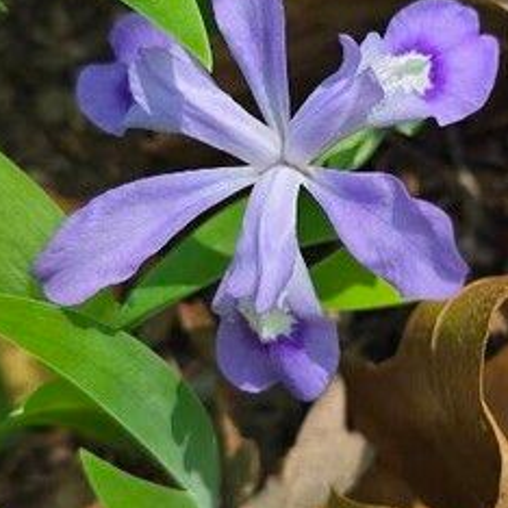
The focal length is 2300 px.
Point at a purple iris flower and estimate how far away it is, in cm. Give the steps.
Pixel: (274, 157)
Edges: (218, 357), (417, 1)
Size in the image = √((417 - 218)² + (357 - 1)²) = 408 px
Physical size ≈ 5.8 cm
Depth = focal length × physical size / size in the image = 2300 × 5.8 / 408 = 32.7 cm
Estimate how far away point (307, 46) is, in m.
0.38
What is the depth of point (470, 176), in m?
0.40
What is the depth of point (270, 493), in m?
0.38
